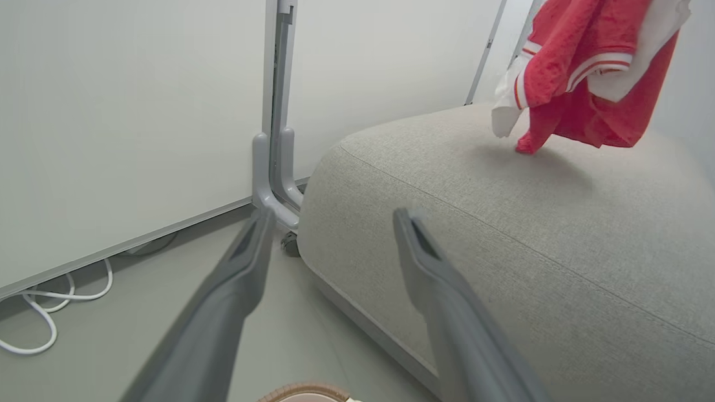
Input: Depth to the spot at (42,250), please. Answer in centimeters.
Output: The distance between the lens and the spot at (42,250) is 47.3 cm.
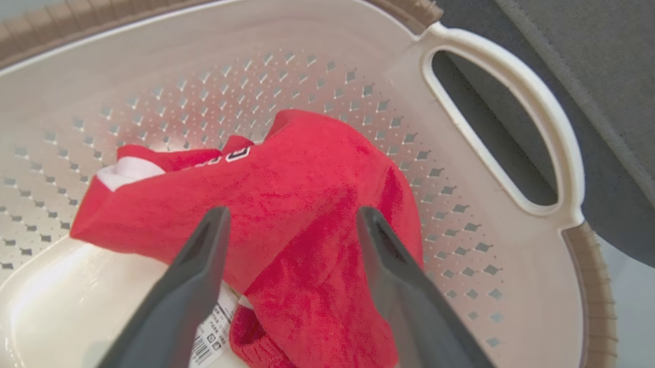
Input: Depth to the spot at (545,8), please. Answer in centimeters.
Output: The distance between the lens and the spot at (545,8) is 23.6 cm.
